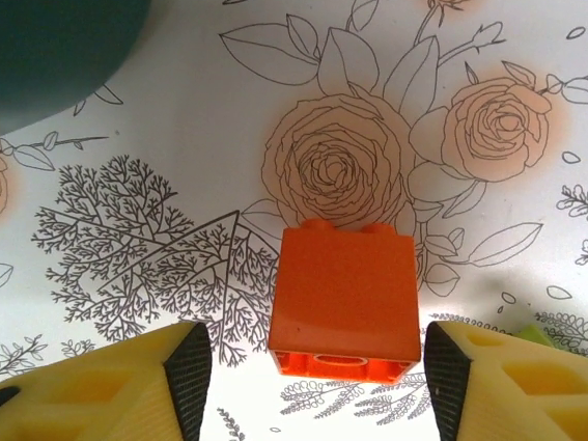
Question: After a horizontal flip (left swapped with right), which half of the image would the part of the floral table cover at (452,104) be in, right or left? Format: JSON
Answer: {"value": "left"}

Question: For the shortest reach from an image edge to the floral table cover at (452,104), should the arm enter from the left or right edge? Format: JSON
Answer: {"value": "right"}

